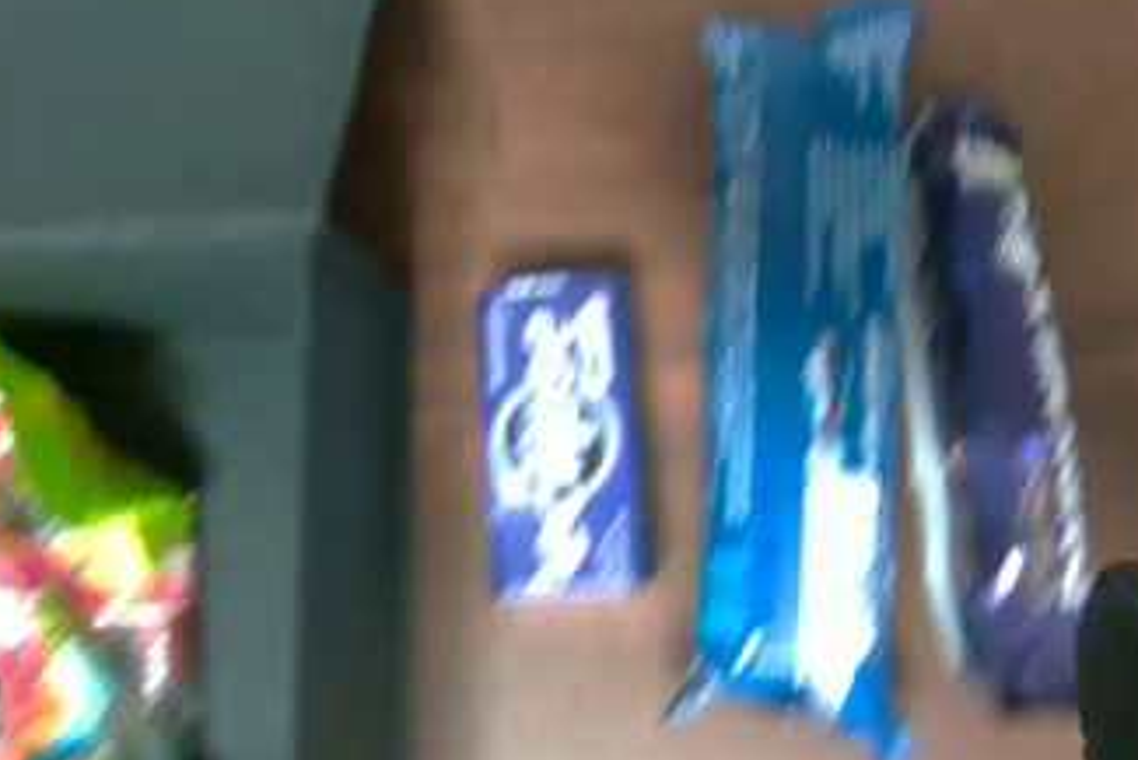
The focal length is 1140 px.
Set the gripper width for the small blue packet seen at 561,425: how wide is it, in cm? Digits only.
3.9
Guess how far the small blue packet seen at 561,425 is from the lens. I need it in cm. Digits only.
28.2
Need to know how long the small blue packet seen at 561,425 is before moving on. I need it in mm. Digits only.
82
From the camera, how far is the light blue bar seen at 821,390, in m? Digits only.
0.256
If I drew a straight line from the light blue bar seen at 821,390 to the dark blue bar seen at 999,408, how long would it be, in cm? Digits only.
4.5
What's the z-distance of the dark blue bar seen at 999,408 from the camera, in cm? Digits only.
26.5
